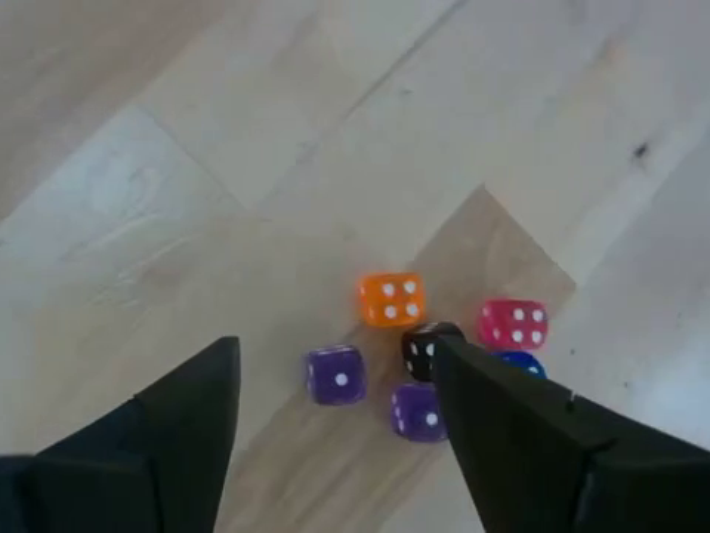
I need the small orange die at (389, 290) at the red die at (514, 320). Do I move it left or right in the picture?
right
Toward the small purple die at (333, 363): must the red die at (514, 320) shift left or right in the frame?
left
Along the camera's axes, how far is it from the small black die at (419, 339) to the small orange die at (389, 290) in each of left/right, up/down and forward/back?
left by 9 mm, up by 13 mm, back by 5 mm
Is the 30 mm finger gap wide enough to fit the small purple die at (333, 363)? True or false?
true
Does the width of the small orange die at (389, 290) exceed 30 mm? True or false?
false
